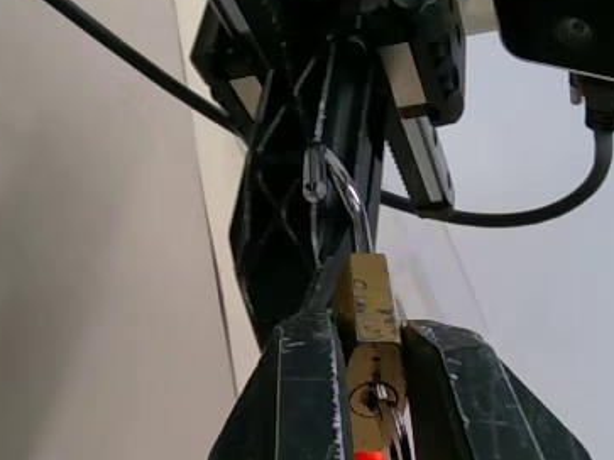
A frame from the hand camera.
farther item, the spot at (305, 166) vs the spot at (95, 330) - The spot at (95, 330).
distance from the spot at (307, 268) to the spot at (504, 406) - 5.8 cm.
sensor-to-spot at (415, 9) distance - 13.5 cm.
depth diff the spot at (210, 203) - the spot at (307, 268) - 28.6 cm.
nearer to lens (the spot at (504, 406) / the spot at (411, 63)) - The spot at (504, 406).
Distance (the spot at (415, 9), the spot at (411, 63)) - 1.3 cm.
